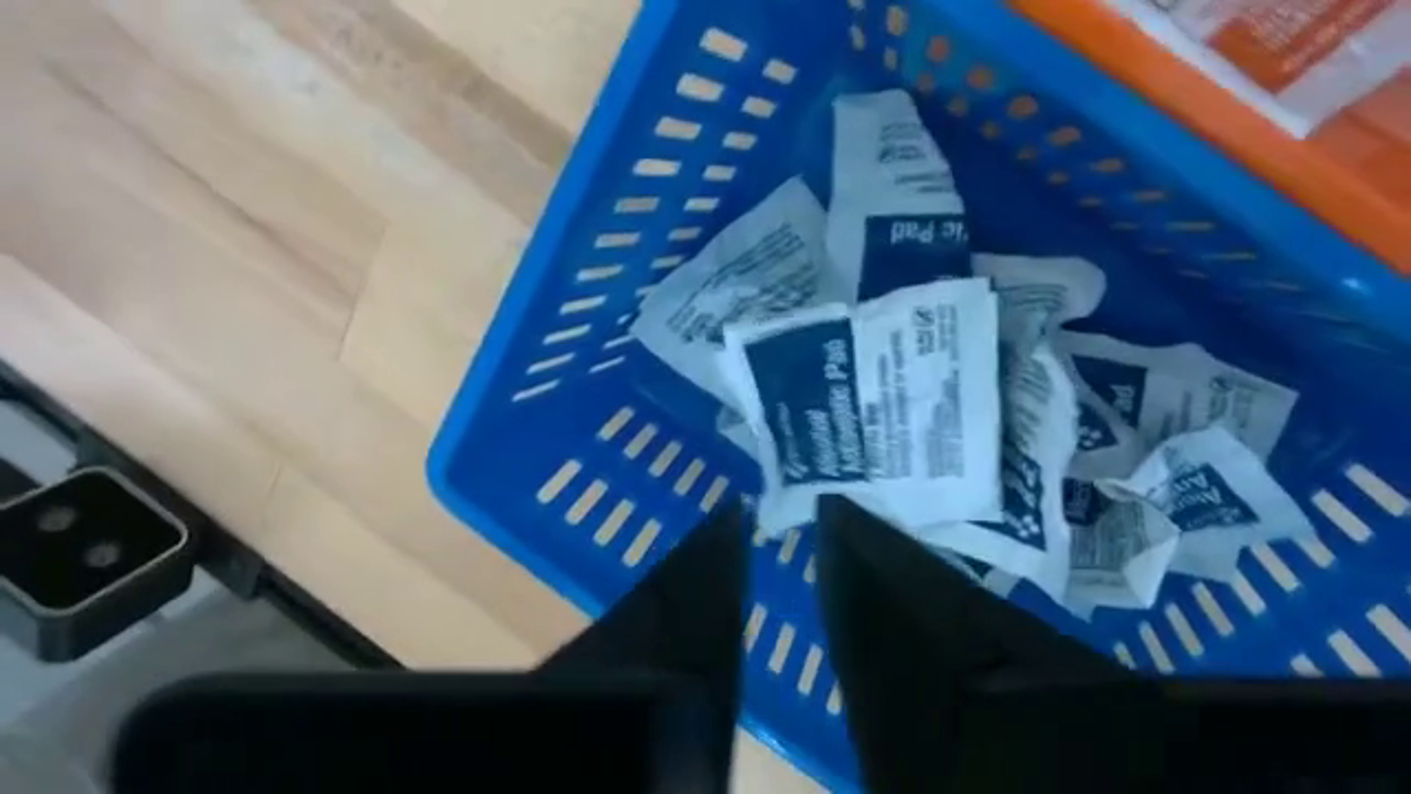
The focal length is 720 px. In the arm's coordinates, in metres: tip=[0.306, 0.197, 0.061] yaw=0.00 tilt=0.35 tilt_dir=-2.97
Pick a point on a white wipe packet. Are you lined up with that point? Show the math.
White wipe packet: pixel (867, 415)
Where the gripper would land: (813, 451)
Error right in the image ~ 0.009 m
Error up in the image ~ 0.008 m
Image right, in the arm's axes = (cos(yaw), sin(yaw)) = (cos(0.00), sin(0.00)) = (1.000, 0.000)
Image up, in the arm's axes = (-sin(yaw), cos(yaw)) = (0.000, 1.000)
Move = error right * image right + error up * image up = 0.009 * (1.000, 0.000) + 0.008 * (0.000, 1.000) = (0.009, 0.008) m
Goal = tip + move = (0.306, 0.197) + (0.009, 0.008) = (0.315, 0.205) m
Length of the move = sqrt(0.009**2 + 0.008**2) = 0.012 m
Lined up (within 0.02 m)? 0.012 < 0.02, so yes
